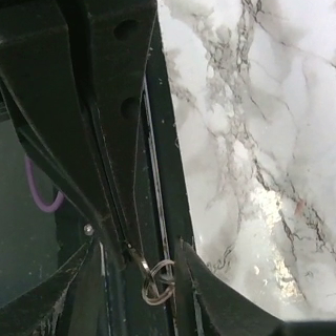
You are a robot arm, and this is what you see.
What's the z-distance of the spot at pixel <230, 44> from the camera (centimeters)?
It's roughly 38.6cm from the lens.

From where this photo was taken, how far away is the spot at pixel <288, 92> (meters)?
About 0.342m.

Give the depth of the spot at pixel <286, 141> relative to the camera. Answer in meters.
About 0.331m.

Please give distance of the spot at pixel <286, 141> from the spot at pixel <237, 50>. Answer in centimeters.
Close to 10.2cm.

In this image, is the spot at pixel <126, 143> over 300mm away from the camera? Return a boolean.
false

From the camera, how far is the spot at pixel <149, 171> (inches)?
I'd say 15.7in.

